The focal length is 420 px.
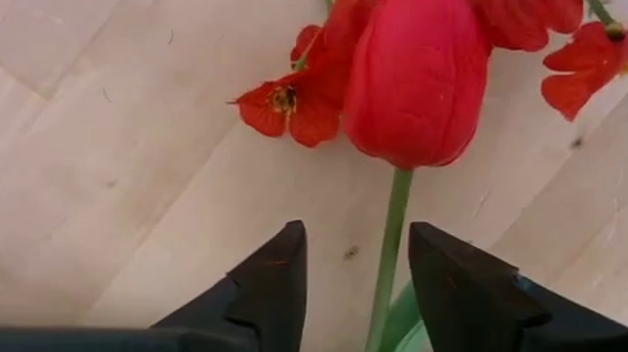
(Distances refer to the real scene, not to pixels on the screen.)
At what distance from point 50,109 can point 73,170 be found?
0.064ft

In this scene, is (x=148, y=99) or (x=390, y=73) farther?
(x=148, y=99)

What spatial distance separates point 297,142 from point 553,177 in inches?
3.51

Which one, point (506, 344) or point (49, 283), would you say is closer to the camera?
point (506, 344)

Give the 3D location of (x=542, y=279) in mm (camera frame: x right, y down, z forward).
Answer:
(82, 37, 146)

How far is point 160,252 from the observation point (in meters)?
0.14

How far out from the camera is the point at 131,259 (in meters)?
0.14

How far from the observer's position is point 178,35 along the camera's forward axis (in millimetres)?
124

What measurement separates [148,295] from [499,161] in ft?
0.41

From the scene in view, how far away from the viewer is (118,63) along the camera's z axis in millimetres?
124

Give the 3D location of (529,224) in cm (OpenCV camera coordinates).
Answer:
(7.5, 1.7, 14.2)

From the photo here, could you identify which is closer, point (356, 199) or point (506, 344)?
point (506, 344)

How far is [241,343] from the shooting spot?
2.02 inches

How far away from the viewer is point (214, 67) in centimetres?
12.6

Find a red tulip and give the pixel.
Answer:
[415,63]

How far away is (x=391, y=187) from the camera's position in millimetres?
137

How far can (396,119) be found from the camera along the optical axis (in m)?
0.09
